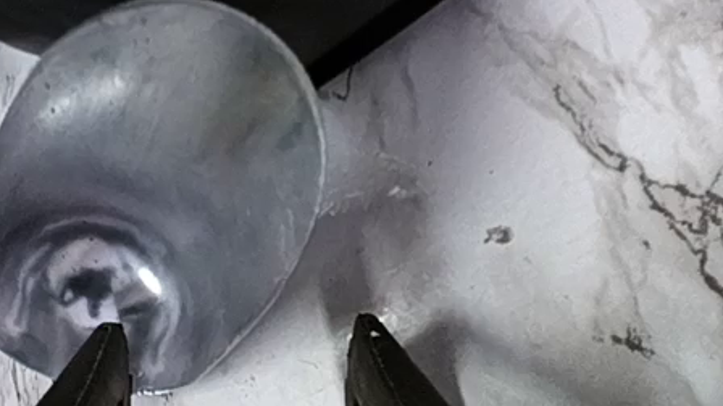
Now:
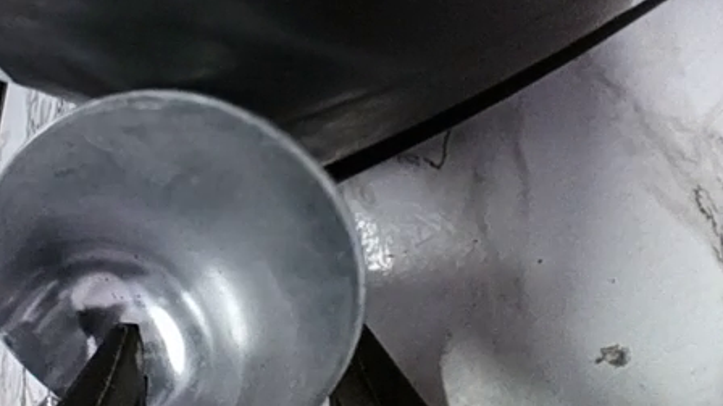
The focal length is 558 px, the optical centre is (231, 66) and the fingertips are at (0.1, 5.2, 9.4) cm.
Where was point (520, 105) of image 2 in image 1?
[407, 39]
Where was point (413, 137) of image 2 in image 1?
[323, 74]
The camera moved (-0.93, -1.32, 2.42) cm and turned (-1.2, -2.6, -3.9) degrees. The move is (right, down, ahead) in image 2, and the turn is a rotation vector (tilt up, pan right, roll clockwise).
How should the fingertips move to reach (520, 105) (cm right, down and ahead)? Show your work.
Same point in image 1: (407, 39)
Lens distortion: too large to triangulate
Depth by eye ≈ 9.7 cm
Right of the camera ≈ 5.5 cm
Down from the camera ≈ 0.7 cm
Offset = (right, down, depth) - fingertips = (5.5, 0.7, 9.7) - (0.1, 5.2, 9.4) = (5.4, -4.5, 0.3) cm
Between the fingers? no
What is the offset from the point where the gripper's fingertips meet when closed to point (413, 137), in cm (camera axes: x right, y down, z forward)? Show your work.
Same point in image 1: (323, 74)
Lens distortion: too large to triangulate
Depth by eye ≈ 11.2 cm
Right of the camera ≈ 3.8 cm
Down from the camera ≈ 1.5 cm
Offset = (right, down, depth) - fingertips = (3.8, 1.5, 11.2) - (0.1, 5.2, 9.4) = (3.7, -3.7, 1.8) cm
Between the fingers? no
